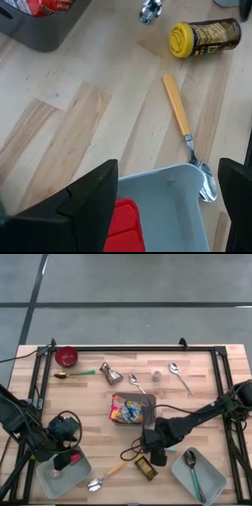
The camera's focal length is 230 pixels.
Prompt: can u tell if the jar @ (204, 36) is left or right of gripper
Response: right

Prompt: Question for the scene: gripper goes 36cm ahead in its facing direction — is the jar @ (204, 36) still beyond it? True or false?
Response: False.

Prompt: From the tips of the fingers, how far forward along the approach axis is the tray @ (168, 192)? Use cm.
Response: 16.0

